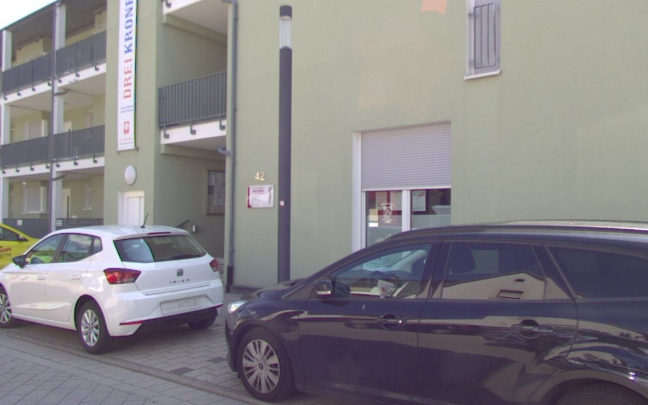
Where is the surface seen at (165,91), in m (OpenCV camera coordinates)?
(-3.78, -2.58, 13.00)

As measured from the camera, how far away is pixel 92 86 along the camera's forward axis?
64.7 ft

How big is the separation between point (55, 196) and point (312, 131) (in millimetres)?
14231

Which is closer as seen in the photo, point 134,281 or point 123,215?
point 134,281

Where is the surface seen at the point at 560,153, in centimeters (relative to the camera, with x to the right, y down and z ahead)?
(308, -62, 713)

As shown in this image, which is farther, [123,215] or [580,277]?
[123,215]

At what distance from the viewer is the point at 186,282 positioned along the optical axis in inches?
258

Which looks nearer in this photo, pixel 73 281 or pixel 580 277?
pixel 580 277

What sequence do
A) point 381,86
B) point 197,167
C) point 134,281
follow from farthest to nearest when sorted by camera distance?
point 197,167
point 381,86
point 134,281

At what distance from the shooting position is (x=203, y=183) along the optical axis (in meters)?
13.9

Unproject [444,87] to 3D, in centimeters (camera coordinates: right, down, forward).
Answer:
(180, -167, 821)

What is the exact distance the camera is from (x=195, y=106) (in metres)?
12.0

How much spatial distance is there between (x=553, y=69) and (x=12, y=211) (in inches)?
1101

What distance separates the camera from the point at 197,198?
45.1 ft

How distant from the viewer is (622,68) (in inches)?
265

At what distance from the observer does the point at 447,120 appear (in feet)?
26.7

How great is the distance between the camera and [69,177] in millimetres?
21591

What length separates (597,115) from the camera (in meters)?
6.90

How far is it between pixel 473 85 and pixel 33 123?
75.3 feet

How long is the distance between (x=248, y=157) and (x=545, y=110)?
18.6 ft

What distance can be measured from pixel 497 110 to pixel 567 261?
4.86m

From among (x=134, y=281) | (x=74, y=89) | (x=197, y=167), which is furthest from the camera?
(x=74, y=89)

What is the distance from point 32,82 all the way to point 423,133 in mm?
18516
